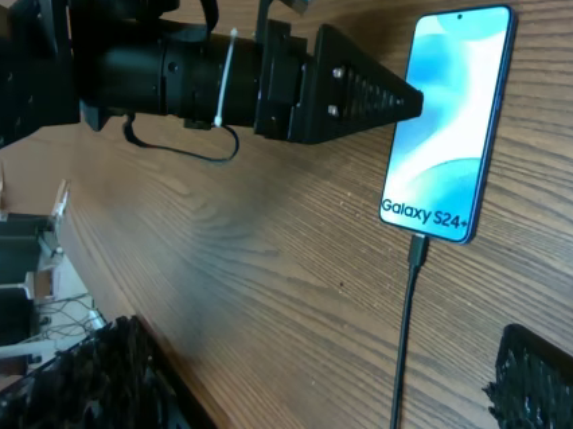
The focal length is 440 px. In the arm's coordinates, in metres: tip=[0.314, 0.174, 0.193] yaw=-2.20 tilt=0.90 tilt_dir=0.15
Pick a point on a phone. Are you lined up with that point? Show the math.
Phone: at (462, 38)
Going straight down, the gripper lands at: (564, 291)
Offset right in the picture ≈ -0.050 m
Offset up in the picture ≈ 0.165 m
Picture right, in the arm's axes = (cos(yaw), sin(yaw)) = (cos(-2.20), sin(-2.20)) = (-0.589, -0.808)
Picture up, in the arm's axes = (-sin(yaw), cos(yaw)) = (0.808, -0.589)
Move = offset right * picture right + offset up * picture up = -0.050 * (-0.589, -0.808) + 0.165 * (0.808, -0.589) = (0.163, -0.057) m
Target = tip + move = (0.314, 0.174) + (0.163, -0.057) = (0.477, 0.117) m
Length of the move = sqrt(0.163^2 + (-0.057)^2) = 0.173 m
Lined up (within 0.02 m)? 0.173 >= 0.02, so no
